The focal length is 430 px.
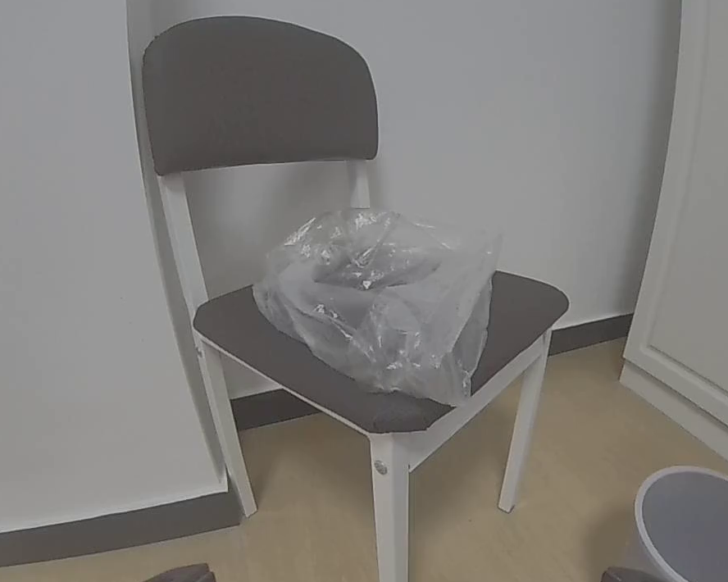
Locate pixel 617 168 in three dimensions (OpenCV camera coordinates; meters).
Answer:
(0.704, -0.370, 1.073)

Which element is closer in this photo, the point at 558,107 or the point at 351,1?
the point at 351,1

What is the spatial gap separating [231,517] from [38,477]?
34.3cm

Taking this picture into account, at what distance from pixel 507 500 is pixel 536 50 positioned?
98.3cm

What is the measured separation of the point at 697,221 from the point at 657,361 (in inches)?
14.51

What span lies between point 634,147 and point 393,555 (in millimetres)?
1225

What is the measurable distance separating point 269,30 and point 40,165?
13.57 inches

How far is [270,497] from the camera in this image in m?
0.764

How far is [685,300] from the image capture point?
2.771 feet

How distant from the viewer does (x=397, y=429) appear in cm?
31.9

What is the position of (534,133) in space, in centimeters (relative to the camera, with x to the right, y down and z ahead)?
(39.9, -39.1, 96.1)

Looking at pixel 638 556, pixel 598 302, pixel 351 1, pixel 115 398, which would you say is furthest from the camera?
pixel 598 302

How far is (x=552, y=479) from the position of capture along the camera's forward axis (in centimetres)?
76.1

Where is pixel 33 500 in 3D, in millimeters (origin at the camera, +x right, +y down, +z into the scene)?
(-571, 326, 558)

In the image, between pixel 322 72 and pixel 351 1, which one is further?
pixel 351 1

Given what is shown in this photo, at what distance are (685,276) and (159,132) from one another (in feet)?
3.505

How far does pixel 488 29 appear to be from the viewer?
33.24 inches

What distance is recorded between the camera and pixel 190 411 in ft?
1.992

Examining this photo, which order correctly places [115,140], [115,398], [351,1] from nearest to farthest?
[115,140] → [115,398] → [351,1]

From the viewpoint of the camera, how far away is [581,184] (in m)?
1.053

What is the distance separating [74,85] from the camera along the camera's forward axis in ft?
1.422

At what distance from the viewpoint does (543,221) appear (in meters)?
1.053
